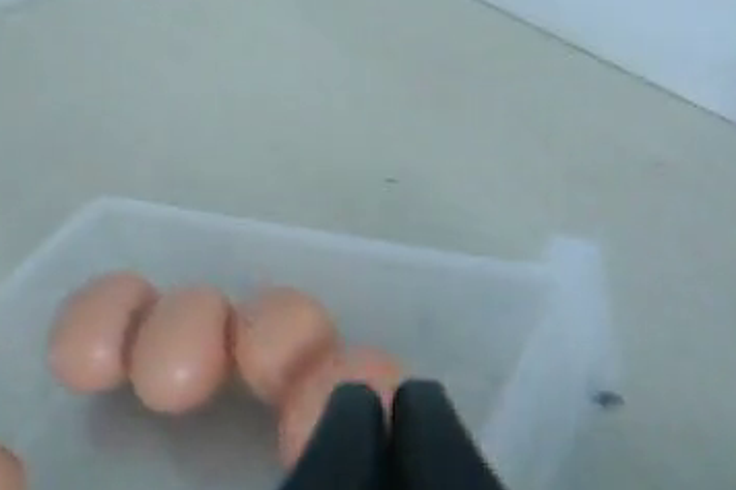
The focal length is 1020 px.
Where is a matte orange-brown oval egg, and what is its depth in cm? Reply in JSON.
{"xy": [180, 364], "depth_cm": 40.3}
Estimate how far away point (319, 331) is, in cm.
39.8
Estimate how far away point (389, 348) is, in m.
0.431
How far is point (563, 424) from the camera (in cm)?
38.5
